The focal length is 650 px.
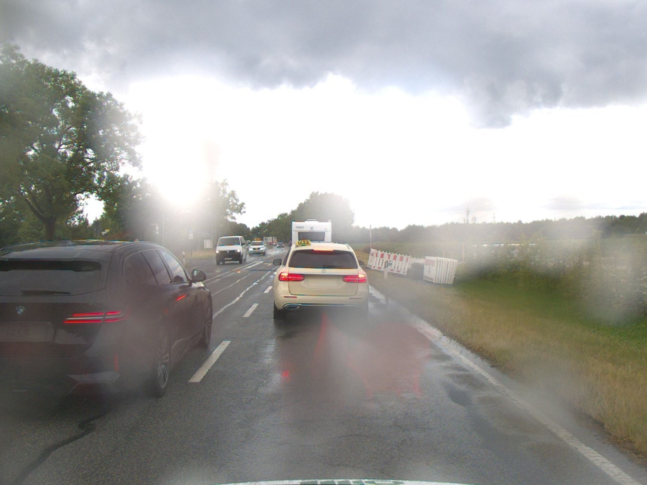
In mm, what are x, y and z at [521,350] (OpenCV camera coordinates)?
(2559, 1329, 8475)

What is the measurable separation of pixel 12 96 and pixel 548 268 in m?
24.2

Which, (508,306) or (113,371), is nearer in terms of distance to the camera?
(113,371)

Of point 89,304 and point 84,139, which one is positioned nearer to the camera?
point 89,304

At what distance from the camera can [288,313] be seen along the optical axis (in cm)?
1173

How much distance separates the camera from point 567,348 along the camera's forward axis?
30.7 feet

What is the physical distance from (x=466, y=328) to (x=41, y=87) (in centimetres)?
3648

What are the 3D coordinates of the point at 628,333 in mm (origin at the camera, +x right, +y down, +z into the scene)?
(5902, 1681, 12709)

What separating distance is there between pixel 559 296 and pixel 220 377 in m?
14.0

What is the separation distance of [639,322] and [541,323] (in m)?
2.01

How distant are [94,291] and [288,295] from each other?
6.89m

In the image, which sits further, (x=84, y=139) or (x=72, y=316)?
(x=84, y=139)

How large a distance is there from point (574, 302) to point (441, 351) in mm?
9585

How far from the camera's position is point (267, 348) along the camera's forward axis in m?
9.41

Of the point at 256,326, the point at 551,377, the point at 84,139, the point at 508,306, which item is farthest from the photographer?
the point at 84,139

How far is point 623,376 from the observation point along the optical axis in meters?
7.18

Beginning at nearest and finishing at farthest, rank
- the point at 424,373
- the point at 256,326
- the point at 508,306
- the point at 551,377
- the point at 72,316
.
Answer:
1. the point at 72,316
2. the point at 551,377
3. the point at 424,373
4. the point at 256,326
5. the point at 508,306

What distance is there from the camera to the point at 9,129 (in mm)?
32101

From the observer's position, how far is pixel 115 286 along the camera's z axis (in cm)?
498

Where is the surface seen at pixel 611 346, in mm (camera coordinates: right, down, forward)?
(4798, 1651, 10921)

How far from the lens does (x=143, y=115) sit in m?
42.7

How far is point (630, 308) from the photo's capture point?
48.5 feet

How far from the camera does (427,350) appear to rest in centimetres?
938
